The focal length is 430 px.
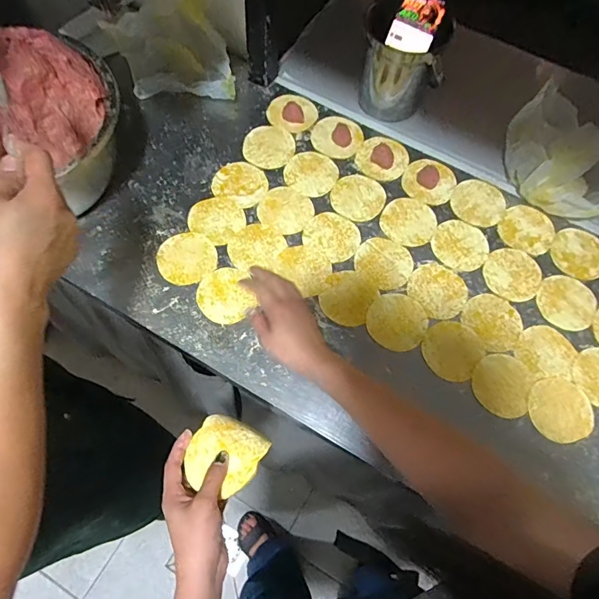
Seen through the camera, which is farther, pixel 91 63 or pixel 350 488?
pixel 350 488

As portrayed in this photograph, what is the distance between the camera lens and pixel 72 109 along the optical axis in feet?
1.771

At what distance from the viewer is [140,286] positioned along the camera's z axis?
1.936 feet

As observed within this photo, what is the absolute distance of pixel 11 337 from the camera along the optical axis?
313 millimetres

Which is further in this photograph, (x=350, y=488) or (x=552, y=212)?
(x=350, y=488)

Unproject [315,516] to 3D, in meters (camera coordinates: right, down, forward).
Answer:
(0.043, 0.633, 1.193)

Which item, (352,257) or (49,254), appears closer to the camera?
(49,254)

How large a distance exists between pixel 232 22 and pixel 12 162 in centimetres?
51.3

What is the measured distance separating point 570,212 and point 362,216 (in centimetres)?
29.8

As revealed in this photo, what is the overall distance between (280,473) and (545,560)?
103.3 cm

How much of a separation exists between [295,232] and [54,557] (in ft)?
1.702

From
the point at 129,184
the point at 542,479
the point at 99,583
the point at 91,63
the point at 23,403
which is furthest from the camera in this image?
the point at 99,583

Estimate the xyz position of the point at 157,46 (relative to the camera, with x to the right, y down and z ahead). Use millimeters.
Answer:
(-244, -427, 749)

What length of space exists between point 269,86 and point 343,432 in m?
0.599

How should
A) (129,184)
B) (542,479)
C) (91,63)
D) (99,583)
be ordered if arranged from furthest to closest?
(99,583), (129,184), (91,63), (542,479)

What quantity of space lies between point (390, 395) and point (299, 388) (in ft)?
0.480

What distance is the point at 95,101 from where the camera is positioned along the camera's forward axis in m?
0.547

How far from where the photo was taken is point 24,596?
3.855ft

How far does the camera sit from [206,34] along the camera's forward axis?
0.748m

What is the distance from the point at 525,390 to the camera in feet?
1.848

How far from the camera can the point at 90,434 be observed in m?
0.602

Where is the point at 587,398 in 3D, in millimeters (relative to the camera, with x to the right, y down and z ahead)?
(375, 131, 562)

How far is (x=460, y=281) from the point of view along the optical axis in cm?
62.9
